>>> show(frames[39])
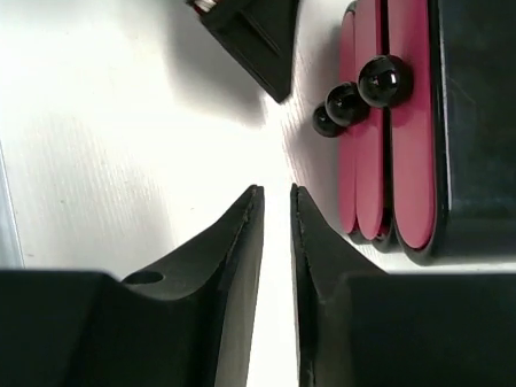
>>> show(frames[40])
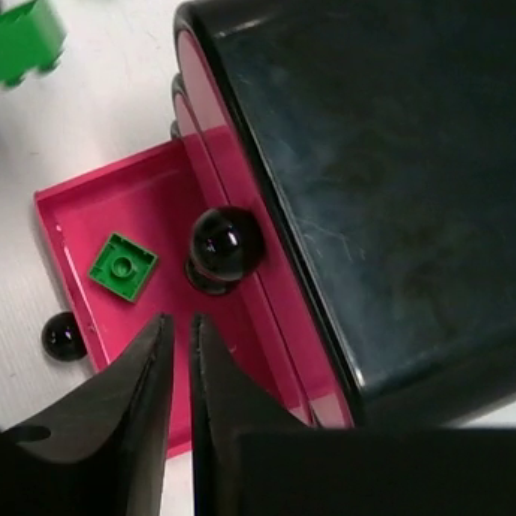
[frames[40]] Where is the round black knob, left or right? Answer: left
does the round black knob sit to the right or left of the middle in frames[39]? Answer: right
